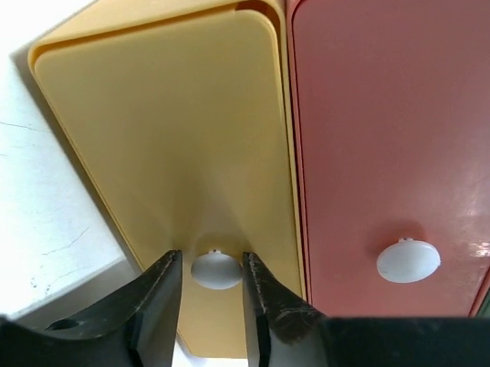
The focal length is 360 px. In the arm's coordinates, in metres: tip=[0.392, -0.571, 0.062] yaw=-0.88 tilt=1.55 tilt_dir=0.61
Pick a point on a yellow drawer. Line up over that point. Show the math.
Yellow drawer: pixel (185, 133)
Going straight down, the gripper lands at: (211, 259)
Offset right in the picture ≈ -0.061 m
Offset up in the picture ≈ 0.010 m
Picture right, in the arm's axes = (cos(yaw), sin(yaw)) = (cos(-0.88), sin(-0.88)) = (0.637, -0.771)
Picture up, in the arm's axes = (-sin(yaw), cos(yaw)) = (0.771, 0.637)
Move = offset right * picture right + offset up * picture up = -0.061 * (0.637, -0.771) + 0.010 * (0.771, 0.637) = (-0.031, 0.053) m
Target = tip + move = (0.392, -0.571) + (-0.031, 0.053) = (0.361, -0.518) m
Distance to move = sqrt((-0.031)^2 + 0.053^2) = 0.061 m
Lined up before moving (within 0.02 m)? 0.061 >= 0.02, so no
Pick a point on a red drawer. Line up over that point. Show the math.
Red drawer: pixel (396, 133)
Going straight down, the gripper lands at: (211, 259)
Offset right in the picture ≈ -0.052 m (as if seen from straight overhead; perspective puts the point's pixel right of the landing spot)
Offset up in the picture ≈ 0.006 m
Picture right, in the arm's axes = (cos(yaw), sin(yaw)) = (cos(-0.88), sin(-0.88)) = (0.637, -0.771)
Picture up, in the arm's axes = (-sin(yaw), cos(yaw)) = (0.771, 0.637)
Move = offset right * picture right + offset up * picture up = -0.052 * (0.637, -0.771) + 0.006 * (0.771, 0.637) = (-0.028, 0.044) m
Target = tip + move = (0.392, -0.571) + (-0.028, 0.044) = (0.364, -0.527) m
Distance to move = sqrt((-0.028)^2 + 0.044^2) = 0.052 m
Lined up before moving (within 0.02 m)? 0.052 >= 0.02, so no
